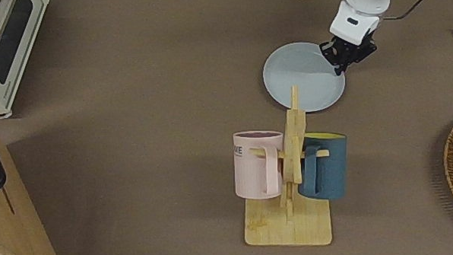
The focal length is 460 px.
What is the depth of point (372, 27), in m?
0.90
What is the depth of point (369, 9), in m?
0.87
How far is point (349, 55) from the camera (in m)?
1.02
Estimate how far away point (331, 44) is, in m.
0.99
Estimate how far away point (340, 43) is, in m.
0.98
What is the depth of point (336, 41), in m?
0.98
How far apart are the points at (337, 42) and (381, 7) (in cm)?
13.7
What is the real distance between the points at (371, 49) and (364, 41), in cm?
7.8
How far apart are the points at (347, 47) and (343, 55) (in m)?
0.03
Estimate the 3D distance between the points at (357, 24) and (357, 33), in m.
0.02
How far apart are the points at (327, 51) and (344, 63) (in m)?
0.07
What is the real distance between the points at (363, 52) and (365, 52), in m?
0.003
